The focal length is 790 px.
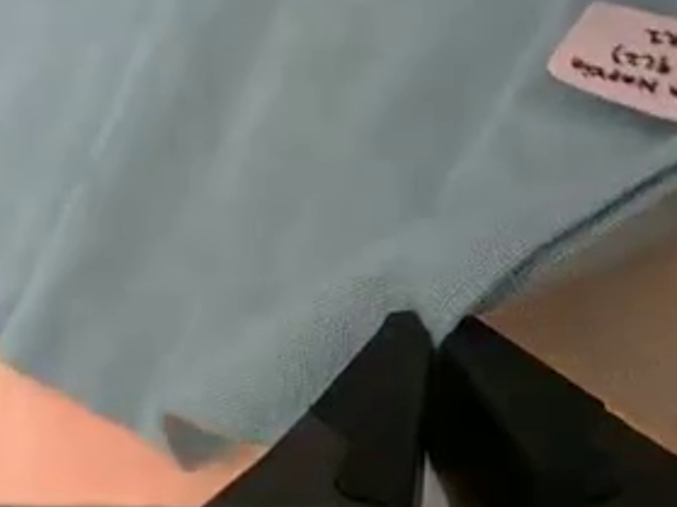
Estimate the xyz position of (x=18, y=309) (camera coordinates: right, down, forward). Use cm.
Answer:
(-10.1, 1.7, 25.1)

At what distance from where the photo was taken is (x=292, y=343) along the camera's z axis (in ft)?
0.73

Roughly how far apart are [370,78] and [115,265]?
0.317 ft

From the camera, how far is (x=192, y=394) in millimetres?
229

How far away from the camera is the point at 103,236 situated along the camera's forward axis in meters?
0.25

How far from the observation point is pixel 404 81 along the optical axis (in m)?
0.23

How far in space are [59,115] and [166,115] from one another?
38 mm

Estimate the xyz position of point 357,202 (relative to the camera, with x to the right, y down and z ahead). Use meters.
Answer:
(0.006, -0.015, 0.226)

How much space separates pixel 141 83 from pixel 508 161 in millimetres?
118

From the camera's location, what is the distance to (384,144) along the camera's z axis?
0.23 m

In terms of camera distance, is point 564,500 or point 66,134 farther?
point 66,134

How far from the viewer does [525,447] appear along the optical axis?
0.07 m

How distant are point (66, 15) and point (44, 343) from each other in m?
0.11

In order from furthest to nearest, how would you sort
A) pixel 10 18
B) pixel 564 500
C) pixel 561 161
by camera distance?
pixel 10 18 → pixel 561 161 → pixel 564 500

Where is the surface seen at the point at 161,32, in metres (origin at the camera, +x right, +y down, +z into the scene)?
(-0.057, -0.071, 0.250)

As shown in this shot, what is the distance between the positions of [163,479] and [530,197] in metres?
0.13

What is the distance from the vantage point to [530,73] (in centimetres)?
21.5

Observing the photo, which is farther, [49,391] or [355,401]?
[49,391]

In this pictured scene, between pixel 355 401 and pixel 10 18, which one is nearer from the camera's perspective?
pixel 355 401

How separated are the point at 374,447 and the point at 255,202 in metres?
0.17

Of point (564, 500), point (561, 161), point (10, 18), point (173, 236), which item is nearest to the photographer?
point (564, 500)

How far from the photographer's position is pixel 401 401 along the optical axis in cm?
7.7

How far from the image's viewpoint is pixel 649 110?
0.20m
